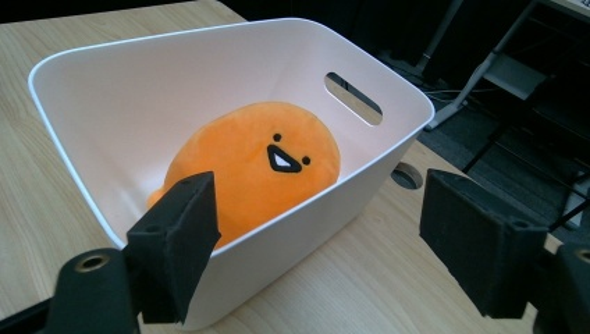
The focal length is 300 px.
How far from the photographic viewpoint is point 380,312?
28.0 centimetres

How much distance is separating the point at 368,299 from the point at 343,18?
1.519 meters

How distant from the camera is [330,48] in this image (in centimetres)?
31.3

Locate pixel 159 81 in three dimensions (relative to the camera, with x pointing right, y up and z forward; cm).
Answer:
(-11.4, 7.2, 25.5)

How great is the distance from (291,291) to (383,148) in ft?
0.540

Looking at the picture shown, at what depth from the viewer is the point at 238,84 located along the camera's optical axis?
318 millimetres

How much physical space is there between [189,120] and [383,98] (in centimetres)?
19.2

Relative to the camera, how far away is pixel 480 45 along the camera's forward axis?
167.6 cm

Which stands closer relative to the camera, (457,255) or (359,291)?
(457,255)

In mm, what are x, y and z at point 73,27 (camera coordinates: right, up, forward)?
(-342, 216, 464)

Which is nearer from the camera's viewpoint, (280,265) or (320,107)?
(280,265)

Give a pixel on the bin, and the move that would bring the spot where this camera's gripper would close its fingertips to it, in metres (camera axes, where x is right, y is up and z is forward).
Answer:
(125, 98), offset (-0.145, 0.062, 0.131)

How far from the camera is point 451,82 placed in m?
1.874

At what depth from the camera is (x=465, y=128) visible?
1.690 meters

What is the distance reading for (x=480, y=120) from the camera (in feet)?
5.835

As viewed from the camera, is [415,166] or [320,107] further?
[415,166]

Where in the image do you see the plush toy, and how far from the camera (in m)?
(253, 163), 0.206 m

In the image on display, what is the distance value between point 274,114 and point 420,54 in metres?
2.050

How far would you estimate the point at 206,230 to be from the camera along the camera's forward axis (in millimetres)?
88
